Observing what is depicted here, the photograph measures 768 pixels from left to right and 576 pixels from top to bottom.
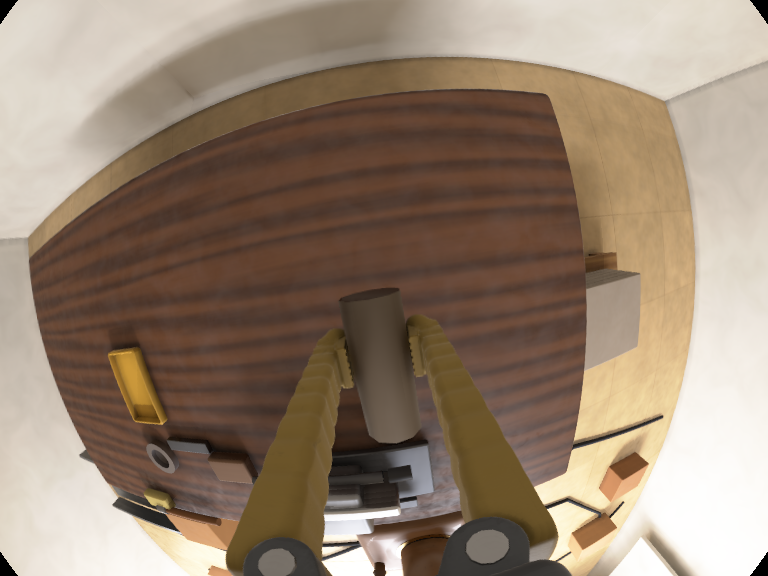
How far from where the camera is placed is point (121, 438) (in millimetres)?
468

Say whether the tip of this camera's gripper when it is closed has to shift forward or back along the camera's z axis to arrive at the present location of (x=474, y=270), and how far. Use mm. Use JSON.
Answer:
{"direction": "forward", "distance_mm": 203}

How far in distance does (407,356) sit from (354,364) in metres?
0.040

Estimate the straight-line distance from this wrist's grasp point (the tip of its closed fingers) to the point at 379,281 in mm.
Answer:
210

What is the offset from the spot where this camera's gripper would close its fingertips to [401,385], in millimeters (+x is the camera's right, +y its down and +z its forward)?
(16, 24, -29)

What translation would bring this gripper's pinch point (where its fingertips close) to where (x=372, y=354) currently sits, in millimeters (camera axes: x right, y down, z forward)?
(-5, -2, -36)

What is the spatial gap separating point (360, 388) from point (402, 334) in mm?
55

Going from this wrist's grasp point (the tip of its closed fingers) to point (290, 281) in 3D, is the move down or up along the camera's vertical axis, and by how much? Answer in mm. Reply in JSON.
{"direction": "up", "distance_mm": 59}

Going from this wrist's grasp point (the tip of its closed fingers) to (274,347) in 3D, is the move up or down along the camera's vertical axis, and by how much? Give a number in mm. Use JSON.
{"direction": "down", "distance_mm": 51}

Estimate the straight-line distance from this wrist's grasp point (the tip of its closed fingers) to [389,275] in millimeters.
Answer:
212

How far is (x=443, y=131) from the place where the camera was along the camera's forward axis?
0.400 m

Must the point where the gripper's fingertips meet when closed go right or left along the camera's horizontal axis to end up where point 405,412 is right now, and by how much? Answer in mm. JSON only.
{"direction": "right", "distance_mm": 20}

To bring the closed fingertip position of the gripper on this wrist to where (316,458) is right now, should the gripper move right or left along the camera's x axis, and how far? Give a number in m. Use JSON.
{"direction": "left", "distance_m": 0.022}

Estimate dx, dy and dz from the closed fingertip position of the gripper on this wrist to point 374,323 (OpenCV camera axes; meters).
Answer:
(-0.003, -0.025, -0.040)

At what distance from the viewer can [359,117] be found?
394mm

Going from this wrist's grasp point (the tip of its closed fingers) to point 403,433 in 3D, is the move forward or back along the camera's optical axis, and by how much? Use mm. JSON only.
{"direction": "back", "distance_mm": 25}

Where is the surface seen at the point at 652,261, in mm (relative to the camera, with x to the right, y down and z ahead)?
(1802, -178, 1265)

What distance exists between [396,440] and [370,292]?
0.121 m

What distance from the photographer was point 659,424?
1482 mm

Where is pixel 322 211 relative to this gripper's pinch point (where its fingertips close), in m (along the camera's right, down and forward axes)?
(-0.091, -0.166, 0.184)
